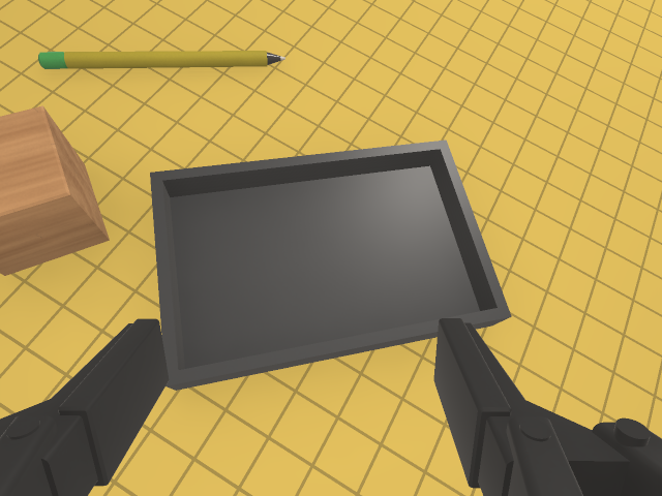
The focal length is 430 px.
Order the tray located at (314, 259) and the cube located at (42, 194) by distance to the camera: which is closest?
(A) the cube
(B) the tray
A
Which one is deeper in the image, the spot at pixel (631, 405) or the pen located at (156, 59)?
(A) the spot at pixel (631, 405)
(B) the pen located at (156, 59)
B
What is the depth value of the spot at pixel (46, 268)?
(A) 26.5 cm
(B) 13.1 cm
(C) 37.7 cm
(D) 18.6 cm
D
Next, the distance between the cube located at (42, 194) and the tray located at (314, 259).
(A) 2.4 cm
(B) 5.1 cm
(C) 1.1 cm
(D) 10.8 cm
D
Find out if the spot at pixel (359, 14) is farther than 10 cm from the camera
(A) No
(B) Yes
B
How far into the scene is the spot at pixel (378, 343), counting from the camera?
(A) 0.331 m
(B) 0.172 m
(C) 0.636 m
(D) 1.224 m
B
